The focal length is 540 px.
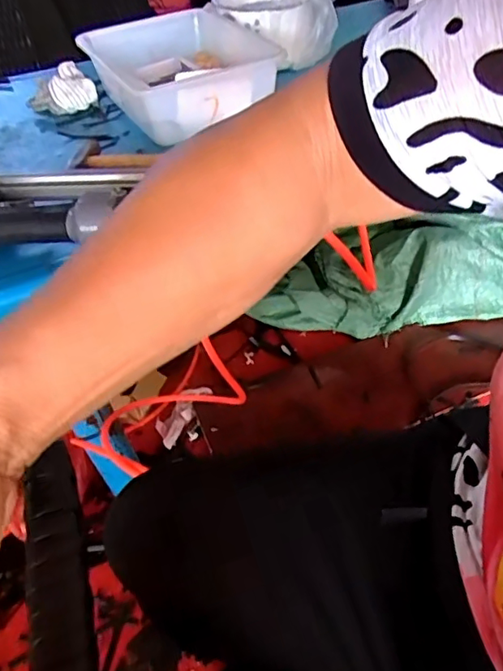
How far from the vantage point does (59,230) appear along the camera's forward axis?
0.52 metres

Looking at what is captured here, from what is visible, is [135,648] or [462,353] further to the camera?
[462,353]

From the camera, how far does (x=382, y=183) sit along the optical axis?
247 millimetres

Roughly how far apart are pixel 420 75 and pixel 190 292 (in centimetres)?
12.3

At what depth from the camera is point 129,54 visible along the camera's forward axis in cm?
85.2

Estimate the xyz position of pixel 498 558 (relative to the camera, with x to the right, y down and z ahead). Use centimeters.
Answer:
(11.3, 10.2, 24.1)

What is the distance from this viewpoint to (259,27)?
2.638 feet

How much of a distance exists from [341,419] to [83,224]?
0.60m

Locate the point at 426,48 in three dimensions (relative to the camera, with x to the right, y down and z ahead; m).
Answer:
(0.066, -0.108, 0.204)

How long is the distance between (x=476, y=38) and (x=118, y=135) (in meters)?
0.64

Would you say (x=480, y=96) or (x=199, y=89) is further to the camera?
(x=199, y=89)

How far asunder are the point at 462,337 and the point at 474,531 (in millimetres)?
818

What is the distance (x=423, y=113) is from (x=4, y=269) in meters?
0.45

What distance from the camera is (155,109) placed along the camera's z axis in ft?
2.17

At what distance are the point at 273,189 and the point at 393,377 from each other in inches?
32.99

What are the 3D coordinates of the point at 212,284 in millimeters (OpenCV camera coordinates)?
(-16, -22, 233)

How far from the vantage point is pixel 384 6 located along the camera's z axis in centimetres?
108.9

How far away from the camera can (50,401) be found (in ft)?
0.66

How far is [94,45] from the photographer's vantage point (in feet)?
2.80

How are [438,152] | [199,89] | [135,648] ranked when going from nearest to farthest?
[438,152] → [199,89] → [135,648]

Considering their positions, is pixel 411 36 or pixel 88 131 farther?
pixel 88 131

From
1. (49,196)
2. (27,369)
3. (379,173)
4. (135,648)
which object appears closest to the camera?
(27,369)

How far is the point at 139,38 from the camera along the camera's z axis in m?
0.85
